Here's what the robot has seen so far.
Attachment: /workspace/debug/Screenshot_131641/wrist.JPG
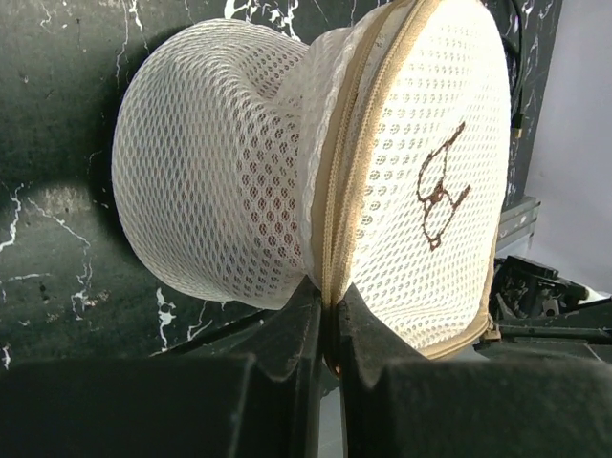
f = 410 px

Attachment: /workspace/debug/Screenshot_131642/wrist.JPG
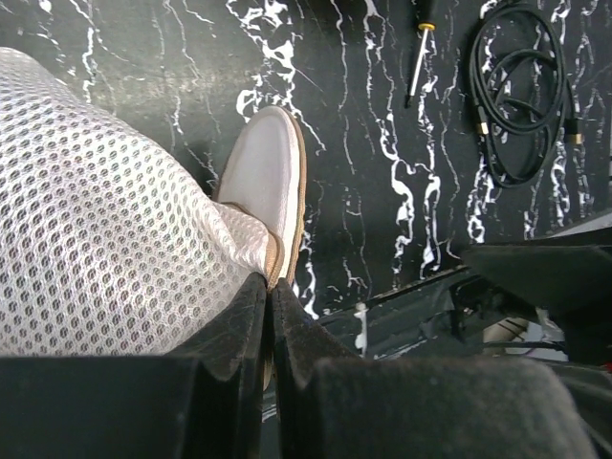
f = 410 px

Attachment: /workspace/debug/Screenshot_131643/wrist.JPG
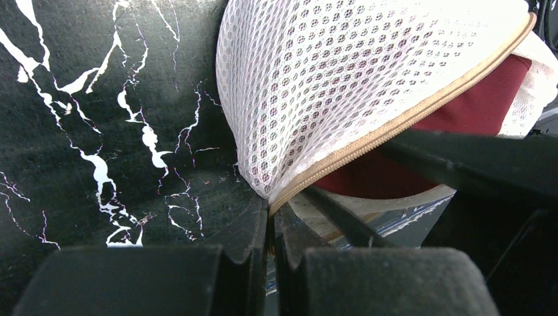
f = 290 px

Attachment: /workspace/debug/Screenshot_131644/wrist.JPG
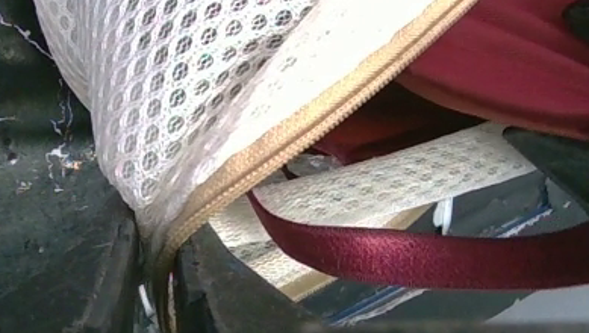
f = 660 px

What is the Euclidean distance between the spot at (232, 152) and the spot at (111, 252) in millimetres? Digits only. 26
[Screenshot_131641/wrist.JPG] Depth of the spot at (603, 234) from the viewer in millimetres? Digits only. 617
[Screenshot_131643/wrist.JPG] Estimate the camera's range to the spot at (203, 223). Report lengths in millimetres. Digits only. 213
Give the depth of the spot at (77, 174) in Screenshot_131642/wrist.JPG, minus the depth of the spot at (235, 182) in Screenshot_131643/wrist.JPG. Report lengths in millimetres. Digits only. -74
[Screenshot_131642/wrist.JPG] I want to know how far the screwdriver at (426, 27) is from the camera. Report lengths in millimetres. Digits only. 397
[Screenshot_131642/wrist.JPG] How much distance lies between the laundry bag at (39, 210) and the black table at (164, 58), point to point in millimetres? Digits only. 202
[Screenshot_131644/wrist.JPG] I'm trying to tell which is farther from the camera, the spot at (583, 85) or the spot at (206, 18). spot at (583, 85)
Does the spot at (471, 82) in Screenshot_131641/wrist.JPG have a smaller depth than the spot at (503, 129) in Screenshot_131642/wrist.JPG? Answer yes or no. yes
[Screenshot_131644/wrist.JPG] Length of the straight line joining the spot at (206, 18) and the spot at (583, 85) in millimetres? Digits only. 97
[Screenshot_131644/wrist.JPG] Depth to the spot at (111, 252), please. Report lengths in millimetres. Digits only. 103
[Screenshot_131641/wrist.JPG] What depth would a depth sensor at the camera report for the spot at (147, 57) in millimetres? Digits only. 216
